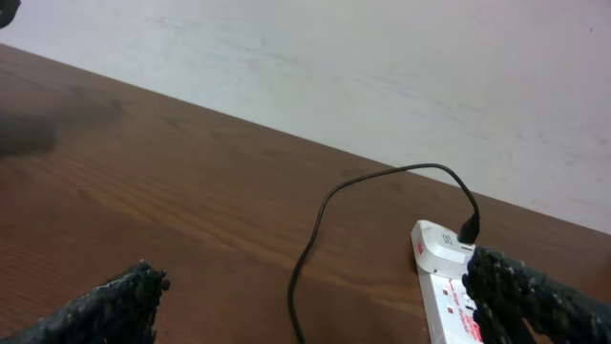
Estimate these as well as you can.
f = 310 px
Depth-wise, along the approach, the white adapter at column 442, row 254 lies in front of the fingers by 182mm.
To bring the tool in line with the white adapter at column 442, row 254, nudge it right.
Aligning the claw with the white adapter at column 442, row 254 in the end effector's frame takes 142mm right and 139mm down.
